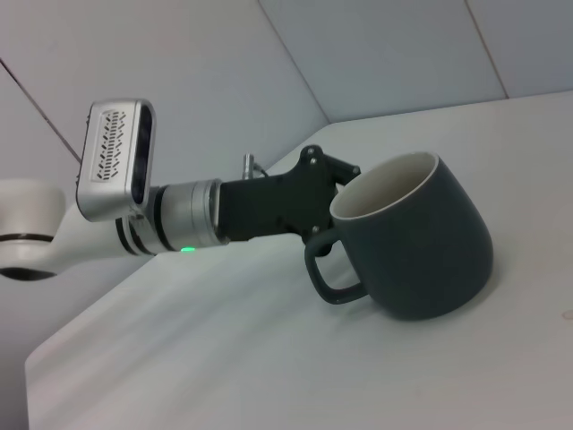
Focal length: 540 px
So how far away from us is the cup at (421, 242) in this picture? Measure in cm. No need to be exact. About 34 cm
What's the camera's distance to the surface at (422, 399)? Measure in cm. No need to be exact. About 31 cm
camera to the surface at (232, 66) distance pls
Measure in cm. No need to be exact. About 86 cm
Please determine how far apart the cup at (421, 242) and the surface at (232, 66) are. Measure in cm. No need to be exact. About 60 cm
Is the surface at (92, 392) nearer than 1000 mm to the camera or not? Yes
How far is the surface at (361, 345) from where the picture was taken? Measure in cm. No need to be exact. About 38 cm
